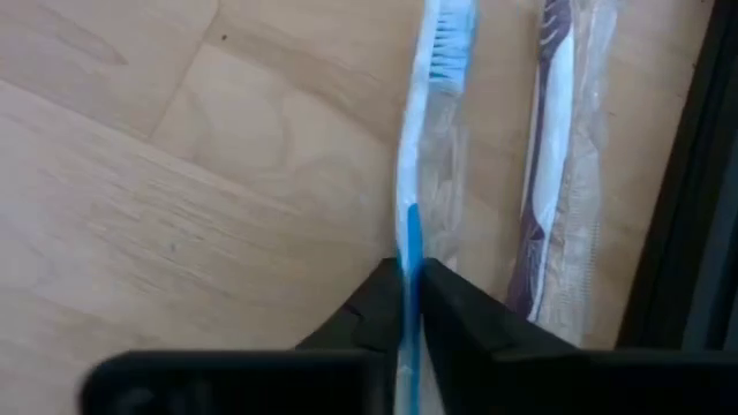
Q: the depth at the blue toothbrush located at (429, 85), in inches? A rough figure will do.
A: 4 inches.
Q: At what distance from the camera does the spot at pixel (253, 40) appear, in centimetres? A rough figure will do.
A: 10 centimetres.
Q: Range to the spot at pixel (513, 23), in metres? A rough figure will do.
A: 0.12 metres.
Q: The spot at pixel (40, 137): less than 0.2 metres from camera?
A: Yes.
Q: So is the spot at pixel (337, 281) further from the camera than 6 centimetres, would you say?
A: Yes.
